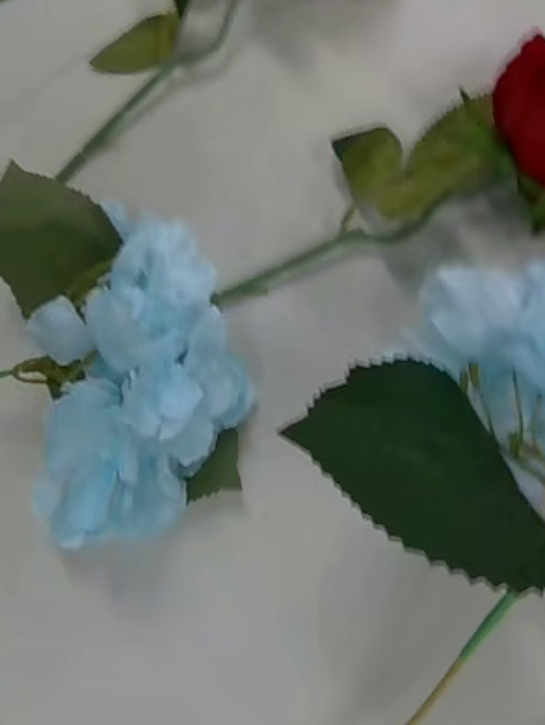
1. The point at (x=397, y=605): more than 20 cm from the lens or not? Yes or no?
Yes
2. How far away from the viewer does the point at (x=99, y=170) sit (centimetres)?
In this image, the depth of the point at (x=99, y=170) is roughly 40.7 cm.
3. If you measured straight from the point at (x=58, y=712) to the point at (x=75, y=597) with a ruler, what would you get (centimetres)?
The direct distance between the point at (x=58, y=712) and the point at (x=75, y=597) works out to 5.6 cm.
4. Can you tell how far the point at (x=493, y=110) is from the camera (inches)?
Measured from the camera, the point at (x=493, y=110) is 13.0 in away.
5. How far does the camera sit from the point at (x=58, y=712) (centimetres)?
The camera is separated from the point at (x=58, y=712) by 37.6 cm.
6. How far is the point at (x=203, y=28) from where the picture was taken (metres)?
The point at (x=203, y=28) lies at roughly 0.402 m from the camera.
